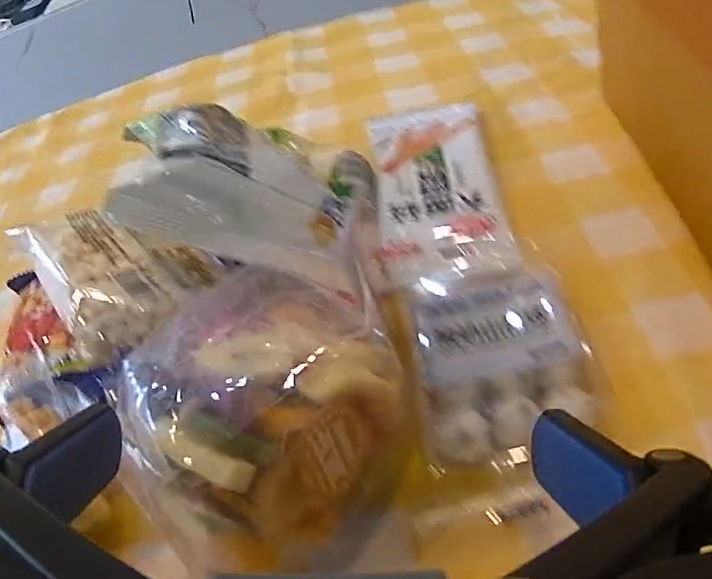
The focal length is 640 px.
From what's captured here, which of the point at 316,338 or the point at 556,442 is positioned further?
the point at 316,338

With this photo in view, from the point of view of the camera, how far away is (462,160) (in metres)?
0.302

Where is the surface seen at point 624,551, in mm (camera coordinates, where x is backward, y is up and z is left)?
(-67, -31, -32)

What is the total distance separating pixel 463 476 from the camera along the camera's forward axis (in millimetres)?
192

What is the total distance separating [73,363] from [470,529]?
16.6 centimetres

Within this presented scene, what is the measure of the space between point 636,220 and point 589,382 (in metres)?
0.100

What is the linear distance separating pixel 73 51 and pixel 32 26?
0.465ft

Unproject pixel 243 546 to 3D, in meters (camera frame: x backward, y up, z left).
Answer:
(-0.154, -0.066, 0.028)

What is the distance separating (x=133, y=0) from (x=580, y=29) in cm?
138.2

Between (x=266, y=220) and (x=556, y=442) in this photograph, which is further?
(x=266, y=220)

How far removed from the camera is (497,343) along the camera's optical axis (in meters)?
0.206

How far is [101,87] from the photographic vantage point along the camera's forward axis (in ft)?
5.205

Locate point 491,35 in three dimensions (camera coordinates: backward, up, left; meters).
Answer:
(-0.431, 0.182, -0.099)

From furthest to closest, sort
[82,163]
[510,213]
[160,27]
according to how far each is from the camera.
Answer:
[160,27], [82,163], [510,213]

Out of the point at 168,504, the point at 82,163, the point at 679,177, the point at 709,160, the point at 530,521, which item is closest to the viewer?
the point at 168,504

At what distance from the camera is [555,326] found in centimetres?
20.5

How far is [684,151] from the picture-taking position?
0.778 feet

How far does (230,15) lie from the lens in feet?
4.962

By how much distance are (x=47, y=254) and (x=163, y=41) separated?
1.493m

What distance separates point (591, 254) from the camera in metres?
0.252

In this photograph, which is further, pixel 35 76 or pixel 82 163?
pixel 35 76

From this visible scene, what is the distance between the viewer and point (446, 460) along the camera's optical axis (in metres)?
0.189
